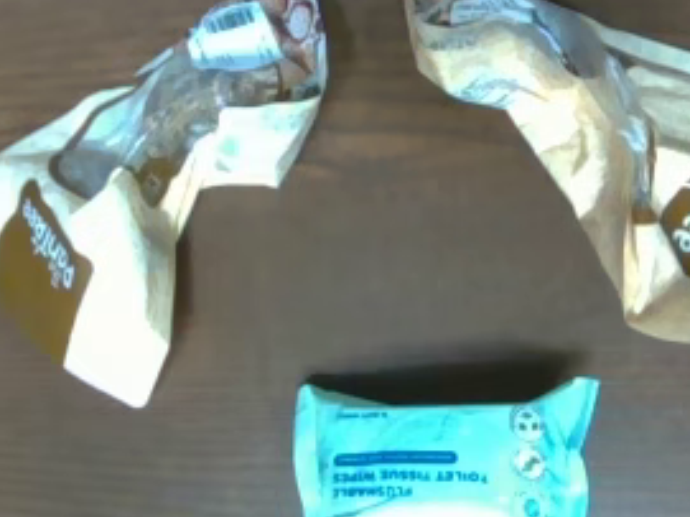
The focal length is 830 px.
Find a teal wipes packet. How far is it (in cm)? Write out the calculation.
Pixel: (408, 467)
Opposite edges: (298, 489), (586, 492)
Size in pixels = √((586 − 298)² + (492 − 489)²) = 288 px
True size ≈ 11.3 cm
Depth = focal length × true size / size in pixels = 830 × 11.3 / 288 = 32.6 cm
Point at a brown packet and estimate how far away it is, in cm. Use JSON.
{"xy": [80, 207], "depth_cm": 36.6}
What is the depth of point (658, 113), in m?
0.343
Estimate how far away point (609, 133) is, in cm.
32.4
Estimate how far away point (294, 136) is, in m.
0.361
